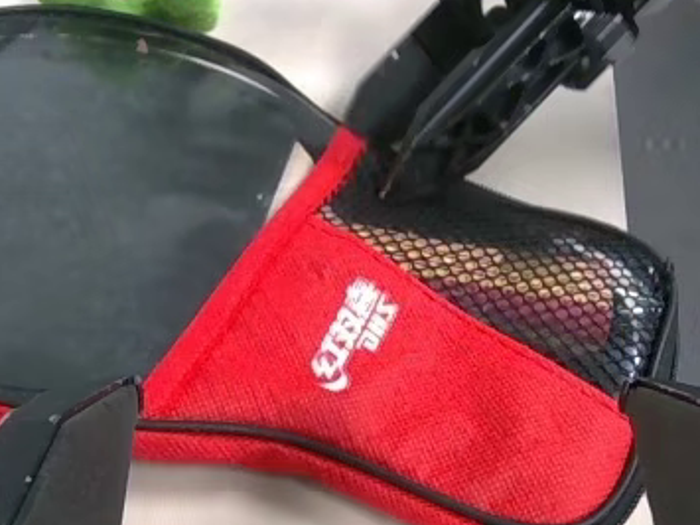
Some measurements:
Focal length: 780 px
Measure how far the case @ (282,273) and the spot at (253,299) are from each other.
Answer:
12 millimeters.
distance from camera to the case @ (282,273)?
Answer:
220 millimeters.
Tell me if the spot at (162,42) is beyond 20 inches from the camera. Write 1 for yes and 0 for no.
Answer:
0
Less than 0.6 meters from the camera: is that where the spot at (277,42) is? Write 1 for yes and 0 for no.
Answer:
1
